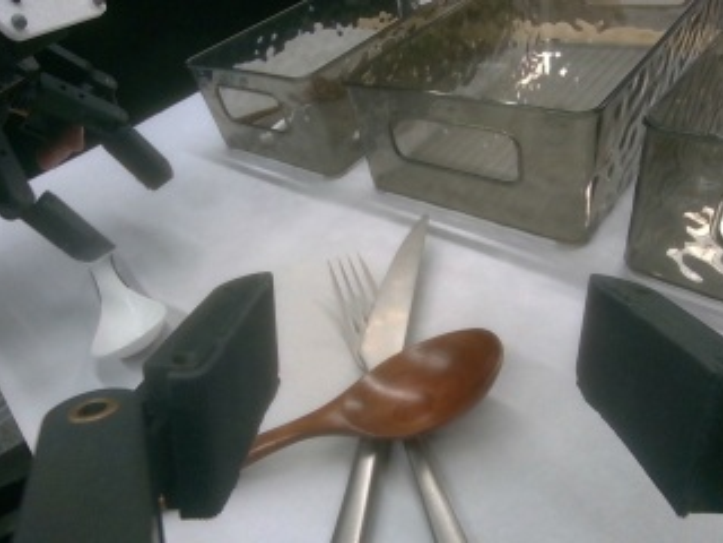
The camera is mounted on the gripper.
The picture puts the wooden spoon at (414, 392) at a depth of 18 cm.
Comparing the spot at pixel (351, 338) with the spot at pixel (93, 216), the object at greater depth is the spot at pixel (93, 216).
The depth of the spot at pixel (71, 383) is 27 cm.
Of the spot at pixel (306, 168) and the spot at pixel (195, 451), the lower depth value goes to the spot at pixel (195, 451).
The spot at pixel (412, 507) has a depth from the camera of 18 cm.
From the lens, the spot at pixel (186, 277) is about 32 cm away.
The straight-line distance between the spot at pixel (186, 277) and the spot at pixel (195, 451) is 26 cm.
